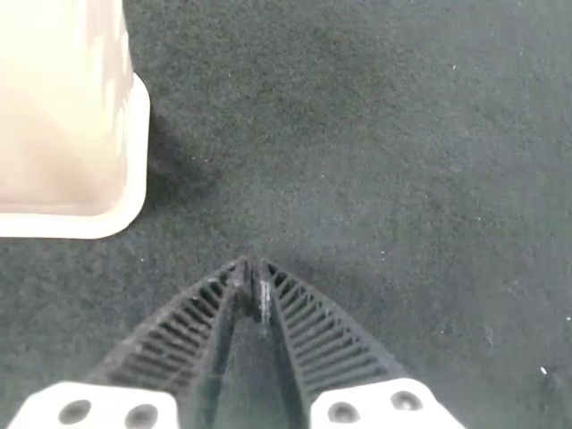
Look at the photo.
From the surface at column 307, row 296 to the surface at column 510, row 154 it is 6.9in.
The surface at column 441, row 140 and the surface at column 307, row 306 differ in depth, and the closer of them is the surface at column 307, row 306.
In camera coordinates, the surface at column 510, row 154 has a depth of 9.0in.
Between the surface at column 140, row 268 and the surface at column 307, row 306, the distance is 3.3in.
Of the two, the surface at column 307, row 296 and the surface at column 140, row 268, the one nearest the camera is the surface at column 307, row 296.
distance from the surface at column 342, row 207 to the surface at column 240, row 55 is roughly 3.5in
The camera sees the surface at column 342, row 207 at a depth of 7.5in.
